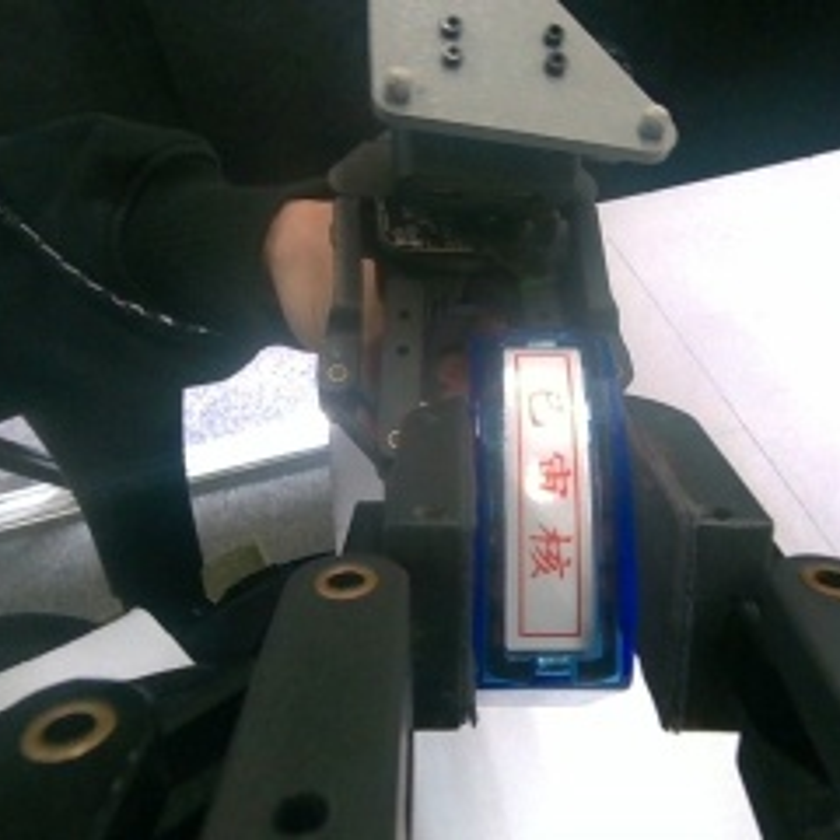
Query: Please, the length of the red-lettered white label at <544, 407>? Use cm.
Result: 3.4 cm
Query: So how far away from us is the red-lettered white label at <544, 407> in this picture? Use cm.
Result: 8.8 cm
